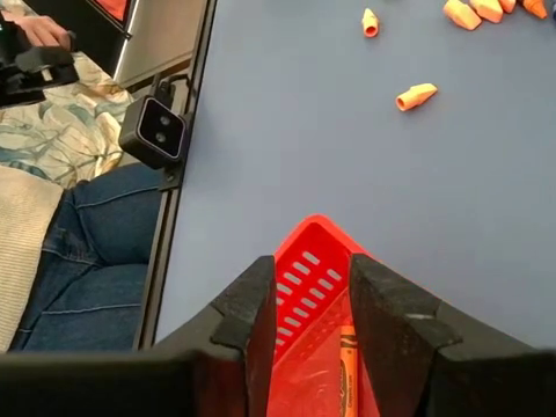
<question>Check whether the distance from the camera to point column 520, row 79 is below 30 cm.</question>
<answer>yes</answer>
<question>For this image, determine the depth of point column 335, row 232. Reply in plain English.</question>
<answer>I'd estimate 17.1 cm.</answer>
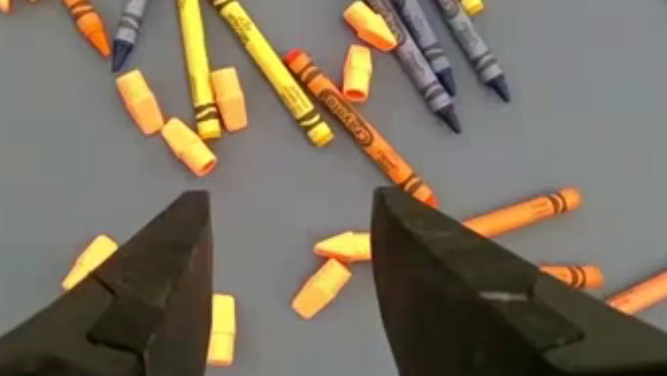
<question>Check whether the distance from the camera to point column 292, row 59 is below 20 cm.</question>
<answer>no</answer>
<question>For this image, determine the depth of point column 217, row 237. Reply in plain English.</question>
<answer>I'd estimate 25.5 cm.</answer>
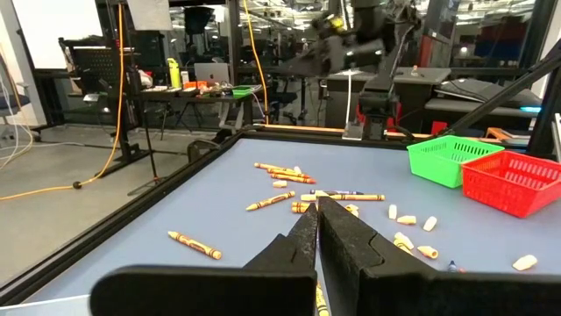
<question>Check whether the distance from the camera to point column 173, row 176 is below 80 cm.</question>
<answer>yes</answer>
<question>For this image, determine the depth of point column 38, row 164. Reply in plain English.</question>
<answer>I'd estimate 285.3 cm.</answer>
